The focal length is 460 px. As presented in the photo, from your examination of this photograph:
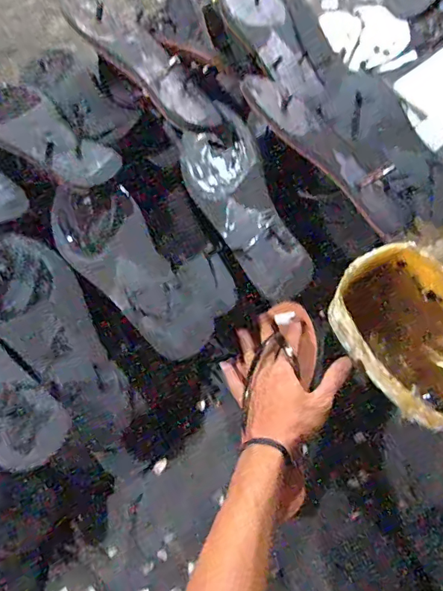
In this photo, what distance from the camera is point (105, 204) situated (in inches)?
21.24

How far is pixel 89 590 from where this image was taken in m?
0.496

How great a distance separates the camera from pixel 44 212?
1.728 feet

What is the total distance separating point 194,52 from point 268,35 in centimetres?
16.0

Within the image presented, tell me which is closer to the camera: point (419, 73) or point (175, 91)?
point (175, 91)

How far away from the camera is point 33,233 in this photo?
0.517 meters

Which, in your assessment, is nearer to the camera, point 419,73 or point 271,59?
point 271,59

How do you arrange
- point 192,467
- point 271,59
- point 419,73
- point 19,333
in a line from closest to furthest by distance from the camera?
1. point 19,333
2. point 192,467
3. point 271,59
4. point 419,73

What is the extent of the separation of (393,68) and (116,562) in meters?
0.766

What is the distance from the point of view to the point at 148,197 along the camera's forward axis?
1.799 ft

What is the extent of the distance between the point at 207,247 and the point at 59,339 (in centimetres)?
19.1

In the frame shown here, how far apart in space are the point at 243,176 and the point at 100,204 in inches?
6.56

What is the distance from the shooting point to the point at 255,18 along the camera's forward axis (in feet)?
2.112

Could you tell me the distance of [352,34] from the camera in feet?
2.385

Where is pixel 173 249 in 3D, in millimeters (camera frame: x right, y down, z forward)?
(-55, -53, 544)

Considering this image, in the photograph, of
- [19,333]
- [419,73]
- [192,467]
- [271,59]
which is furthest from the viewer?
[419,73]

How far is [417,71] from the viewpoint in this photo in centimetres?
68.6

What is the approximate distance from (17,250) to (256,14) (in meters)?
0.454

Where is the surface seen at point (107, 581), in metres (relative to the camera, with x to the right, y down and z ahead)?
(-0.122, 0.309, 0.498)

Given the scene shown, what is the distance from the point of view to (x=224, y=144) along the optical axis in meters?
0.536

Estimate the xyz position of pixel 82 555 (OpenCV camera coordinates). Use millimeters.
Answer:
(-149, 282, 501)

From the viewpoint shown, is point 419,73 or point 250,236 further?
point 419,73

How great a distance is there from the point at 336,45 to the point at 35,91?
0.451 m
